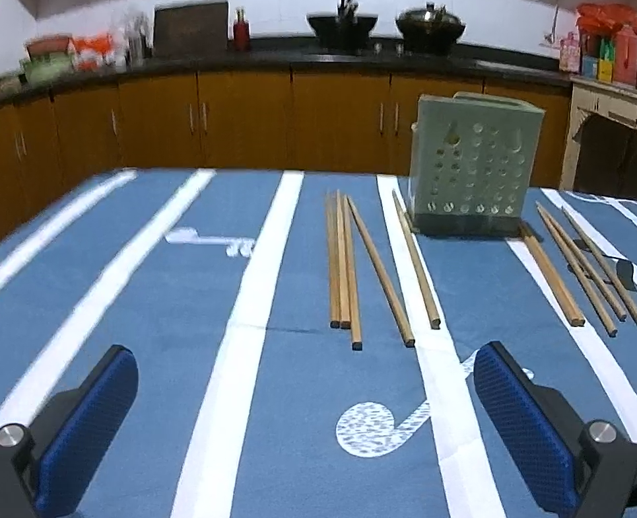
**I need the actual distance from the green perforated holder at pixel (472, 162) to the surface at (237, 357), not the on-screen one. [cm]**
Around 28.7 centimetres, point to point.

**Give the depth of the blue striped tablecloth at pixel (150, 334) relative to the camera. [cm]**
Roughly 26.9 centimetres from the viewpoint.

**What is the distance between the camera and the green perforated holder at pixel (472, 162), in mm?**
About 377 millimetres.

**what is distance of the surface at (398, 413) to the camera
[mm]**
Estimated at 219 millimetres.

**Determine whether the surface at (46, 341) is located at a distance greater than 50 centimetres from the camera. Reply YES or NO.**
NO

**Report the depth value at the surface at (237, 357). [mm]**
I'd estimate 257 millimetres.

